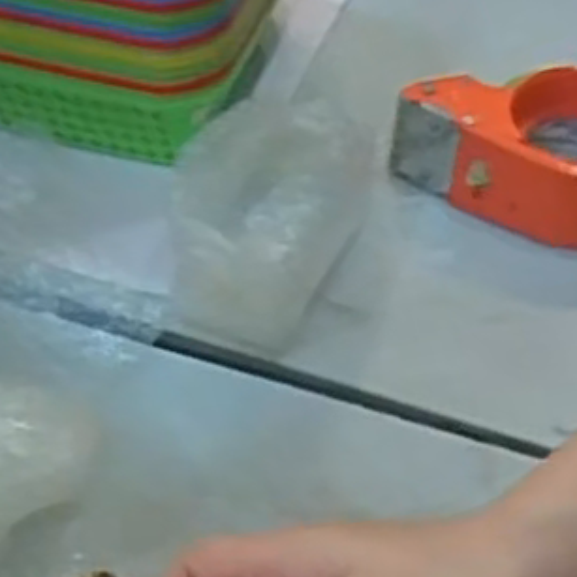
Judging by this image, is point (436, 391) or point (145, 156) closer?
point (436, 391)

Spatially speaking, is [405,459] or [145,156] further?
[145,156]

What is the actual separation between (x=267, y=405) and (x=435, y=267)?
13.1cm

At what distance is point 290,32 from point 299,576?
50.3cm

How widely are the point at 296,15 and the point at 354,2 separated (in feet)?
0.14

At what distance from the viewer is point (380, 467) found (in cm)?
60.6

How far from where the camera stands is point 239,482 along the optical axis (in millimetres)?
603

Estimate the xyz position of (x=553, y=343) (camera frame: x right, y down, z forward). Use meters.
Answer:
(0.140, 0.029, 0.658)

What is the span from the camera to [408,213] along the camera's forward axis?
719 millimetres

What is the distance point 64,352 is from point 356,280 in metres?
0.16

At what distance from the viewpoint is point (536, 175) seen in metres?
0.67

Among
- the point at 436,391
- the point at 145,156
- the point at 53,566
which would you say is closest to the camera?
the point at 53,566

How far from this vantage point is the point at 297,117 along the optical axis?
0.69 m

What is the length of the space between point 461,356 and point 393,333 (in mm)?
37

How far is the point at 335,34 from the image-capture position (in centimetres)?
81.5

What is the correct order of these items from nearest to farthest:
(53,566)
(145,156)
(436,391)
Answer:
(53,566), (436,391), (145,156)

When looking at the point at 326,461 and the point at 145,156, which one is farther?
the point at 145,156

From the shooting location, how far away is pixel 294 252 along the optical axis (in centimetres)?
61.5

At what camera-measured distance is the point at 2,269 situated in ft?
2.21

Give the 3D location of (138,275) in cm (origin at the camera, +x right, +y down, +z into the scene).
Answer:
(-8.0, -0.8, 67.4)

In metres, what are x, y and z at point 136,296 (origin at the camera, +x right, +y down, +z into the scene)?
(-0.080, 0.003, 0.668)

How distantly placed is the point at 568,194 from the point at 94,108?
26.5 centimetres

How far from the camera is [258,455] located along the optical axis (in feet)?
2.00
